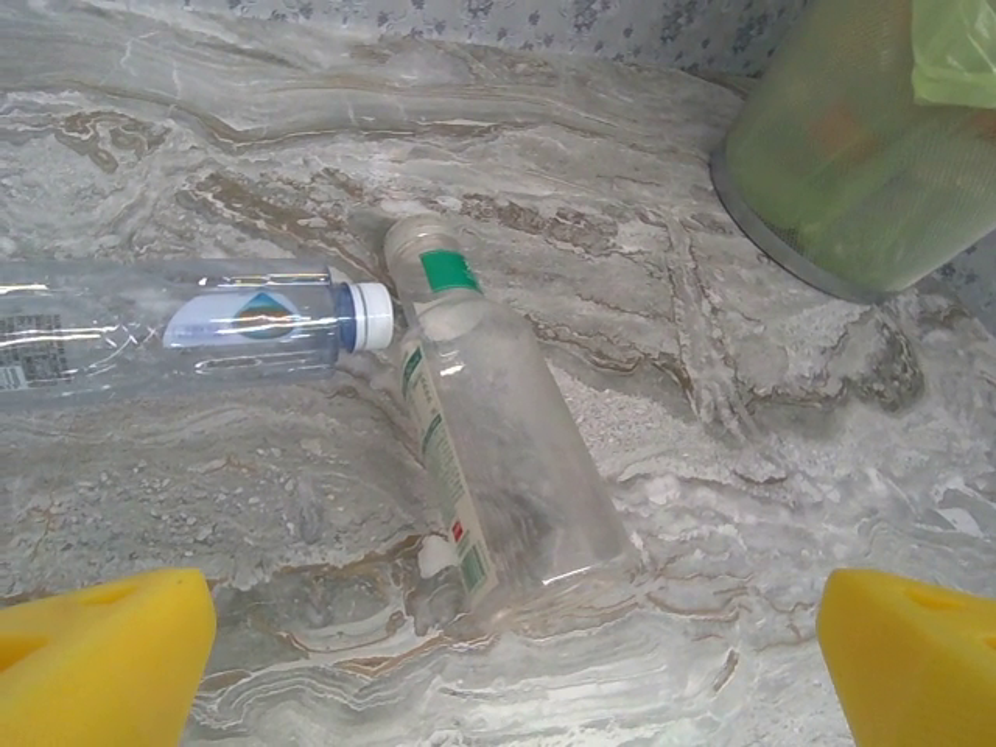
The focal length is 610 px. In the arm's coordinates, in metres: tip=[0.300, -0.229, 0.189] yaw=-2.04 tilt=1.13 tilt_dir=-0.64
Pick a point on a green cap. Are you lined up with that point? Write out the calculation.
Green cap: pixel (450, 271)
Going straight down, the gripper lands at: (350, 738)
Offset right in the image: about 0.010 m
Offset up in the image: about 0.195 m
Image right, in the arm's axes = (cos(yaw), sin(yaw)) = (cos(-2.04), sin(-2.04)) = (-0.452, -0.892)
Image up, in the arm's axes = (-sin(yaw), cos(yaw)) = (0.892, -0.452)
Move = offset right * image right + offset up * image up = 0.010 * (-0.452, -0.892) + 0.195 * (0.892, -0.452) = (0.169, -0.097) m
Target = tip + move = (0.300, -0.229) + (0.169, -0.097) = (0.469, -0.326) m
Distance to move = sqrt(0.169^2 + (-0.097)^2) = 0.195 m
Lined up (within 0.02 m)? 0.195 >= 0.02, so no
